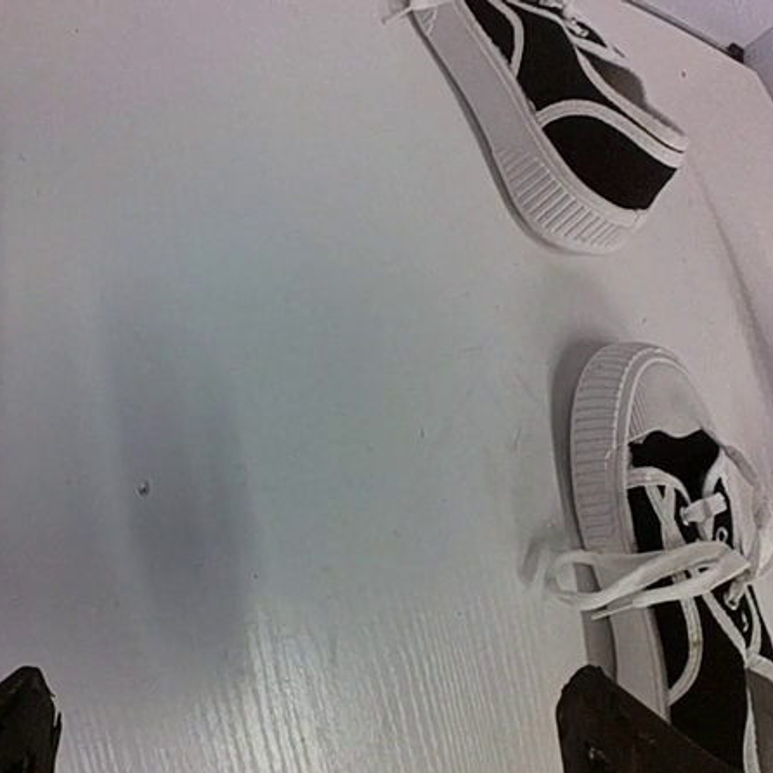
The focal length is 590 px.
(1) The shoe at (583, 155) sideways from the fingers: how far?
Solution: right 12.5 centimeters
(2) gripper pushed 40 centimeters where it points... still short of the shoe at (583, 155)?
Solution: nope
